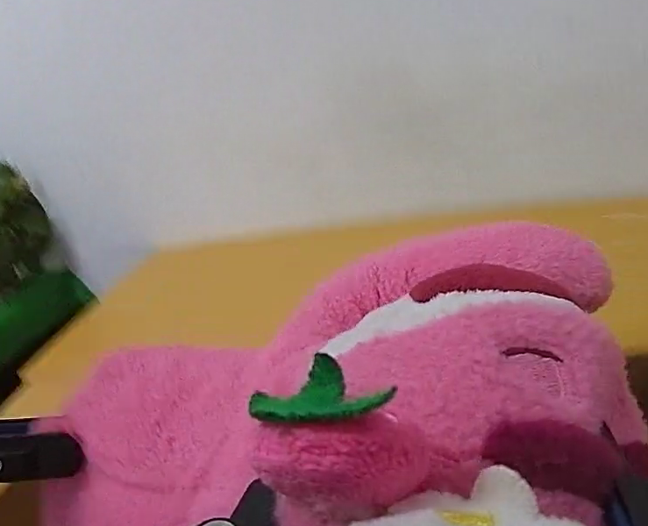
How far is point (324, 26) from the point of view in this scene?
0.690m

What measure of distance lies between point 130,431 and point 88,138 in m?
0.904

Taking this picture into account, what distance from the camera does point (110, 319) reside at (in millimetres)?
785

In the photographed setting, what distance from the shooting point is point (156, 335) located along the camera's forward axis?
2.227 ft

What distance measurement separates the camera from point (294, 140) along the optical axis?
2.603 ft

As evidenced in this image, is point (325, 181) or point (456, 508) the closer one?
point (456, 508)

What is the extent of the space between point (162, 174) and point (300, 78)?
0.328m

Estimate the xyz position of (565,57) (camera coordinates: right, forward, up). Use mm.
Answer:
(283, 585, 259)

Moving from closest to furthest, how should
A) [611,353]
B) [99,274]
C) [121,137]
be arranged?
[611,353] < [121,137] < [99,274]

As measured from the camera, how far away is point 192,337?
64.1cm

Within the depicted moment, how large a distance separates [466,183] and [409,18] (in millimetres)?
239

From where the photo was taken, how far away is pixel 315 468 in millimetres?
74

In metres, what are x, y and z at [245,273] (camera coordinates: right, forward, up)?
(-0.112, 0.760, -0.015)

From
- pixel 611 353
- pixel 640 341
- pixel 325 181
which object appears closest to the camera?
pixel 611 353

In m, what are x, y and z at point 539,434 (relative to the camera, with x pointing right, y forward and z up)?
(0.035, 0.082, -0.029)

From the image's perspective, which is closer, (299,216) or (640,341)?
(640,341)

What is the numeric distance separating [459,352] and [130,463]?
0.480ft

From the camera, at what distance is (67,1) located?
83.5cm

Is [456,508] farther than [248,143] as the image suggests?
No

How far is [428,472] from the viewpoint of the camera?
0.259 ft

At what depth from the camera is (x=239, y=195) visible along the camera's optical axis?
34.72 inches

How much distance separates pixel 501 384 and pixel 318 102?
0.704 meters

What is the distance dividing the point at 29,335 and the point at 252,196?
650mm
